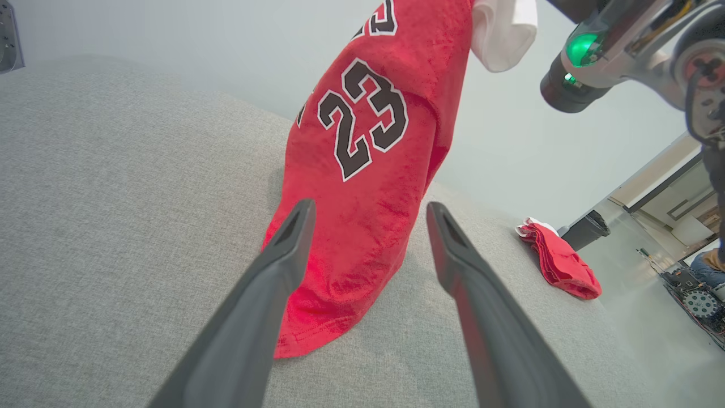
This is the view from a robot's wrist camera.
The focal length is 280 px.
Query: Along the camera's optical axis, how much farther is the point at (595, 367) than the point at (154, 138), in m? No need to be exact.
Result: 0.08
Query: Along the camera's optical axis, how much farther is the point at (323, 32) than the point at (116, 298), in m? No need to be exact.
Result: 0.46
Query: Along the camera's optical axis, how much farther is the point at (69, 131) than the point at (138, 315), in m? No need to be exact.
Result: 0.07
